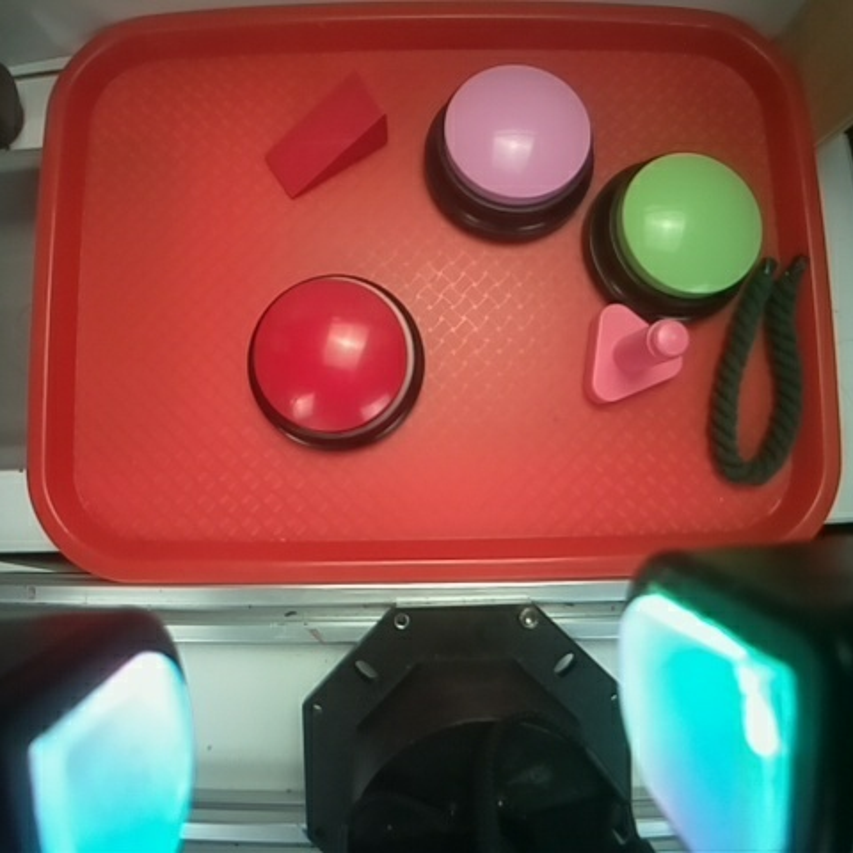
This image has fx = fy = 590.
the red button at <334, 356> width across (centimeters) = 7.4
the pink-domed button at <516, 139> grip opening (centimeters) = 7.0
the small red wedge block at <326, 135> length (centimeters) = 6.4
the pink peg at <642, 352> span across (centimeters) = 4.4
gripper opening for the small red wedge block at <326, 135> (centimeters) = 3.3
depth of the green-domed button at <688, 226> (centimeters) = 27.0
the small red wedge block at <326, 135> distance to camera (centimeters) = 29.1
